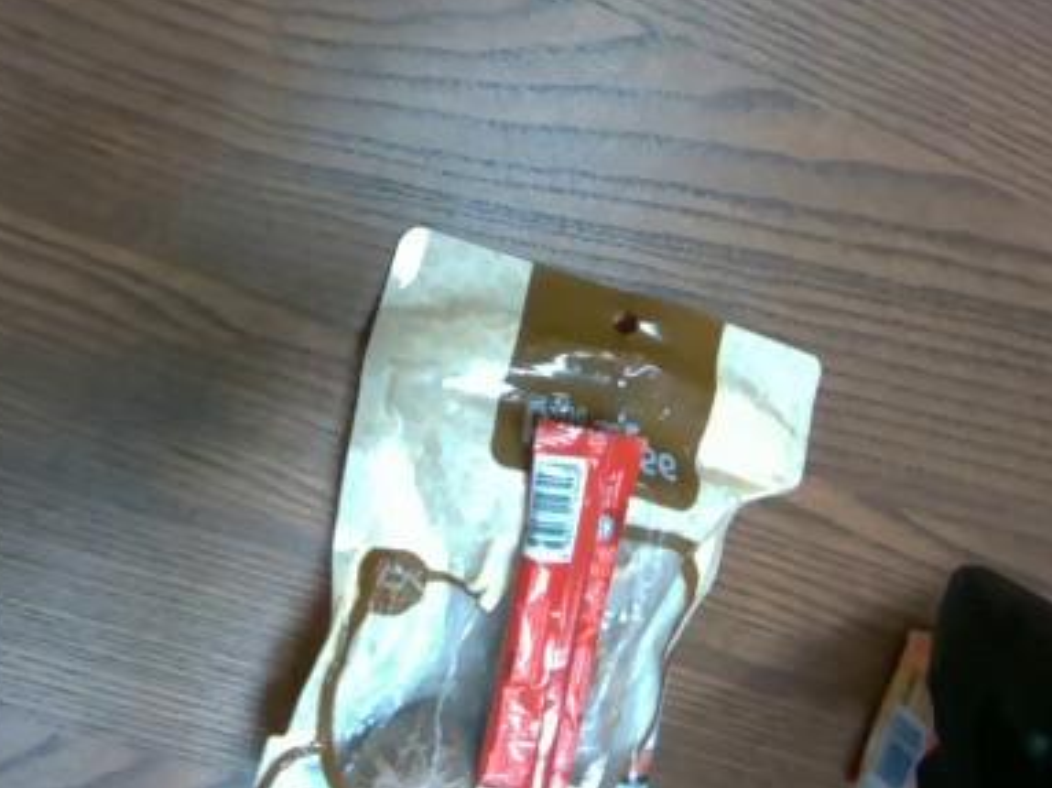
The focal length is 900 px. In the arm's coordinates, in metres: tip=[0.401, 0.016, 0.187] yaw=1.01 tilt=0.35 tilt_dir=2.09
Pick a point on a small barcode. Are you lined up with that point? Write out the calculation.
Small barcode: at (556, 501)
Going straight down, the gripper lands at: (340, 317)
Offset right in the picture ≈ 0.061 m
Offset up in the picture ≈ -0.049 m
Picture right, in the arm's axes = (cos(yaw), sin(yaw)) = (cos(1.01), sin(1.01)) = (0.532, 0.847)
Picture up, in the arm's axes = (-sin(yaw), cos(yaw)) = (-0.847, 0.532)
Move = offset right · picture right + offset up · picture up = 0.061 · (0.532, 0.847) + (-0.049) · (-0.847, 0.532) = (0.074, 0.026) m
Target = tip + move = (0.401, 0.016) + (0.074, 0.026) = (0.475, 0.042) m
Distance to move = √(0.074² + 0.026²) = 0.078 m
Lined up (within 0.02 m)? 0.078 ≥ 0.02, so no
